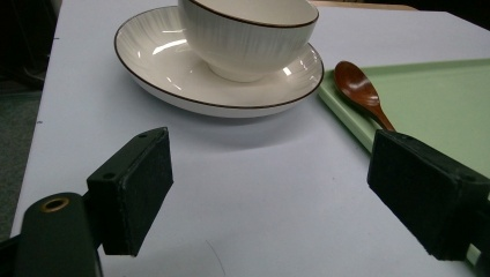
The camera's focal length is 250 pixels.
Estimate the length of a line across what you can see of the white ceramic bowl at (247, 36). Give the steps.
True size ~ 9.4 cm
Edge pixels: (187, 40), (307, 40)
Size in pixels = 307 - 187 = 120 px
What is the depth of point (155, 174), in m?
0.085
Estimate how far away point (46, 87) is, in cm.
19.9
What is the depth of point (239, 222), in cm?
14.7
